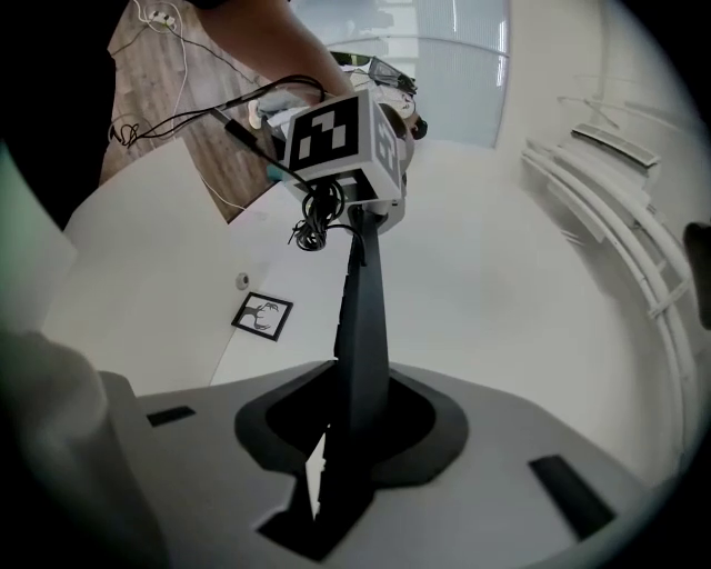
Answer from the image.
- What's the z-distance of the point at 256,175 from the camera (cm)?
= 147.9
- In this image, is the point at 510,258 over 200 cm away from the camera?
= No
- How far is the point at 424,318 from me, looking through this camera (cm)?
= 53.6
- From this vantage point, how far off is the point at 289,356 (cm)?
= 49.6
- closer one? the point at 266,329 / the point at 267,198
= point at 266,329
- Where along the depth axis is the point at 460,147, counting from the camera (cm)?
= 138.6
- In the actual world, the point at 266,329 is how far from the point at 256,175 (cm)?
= 179.8
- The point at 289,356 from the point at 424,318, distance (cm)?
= 46.6
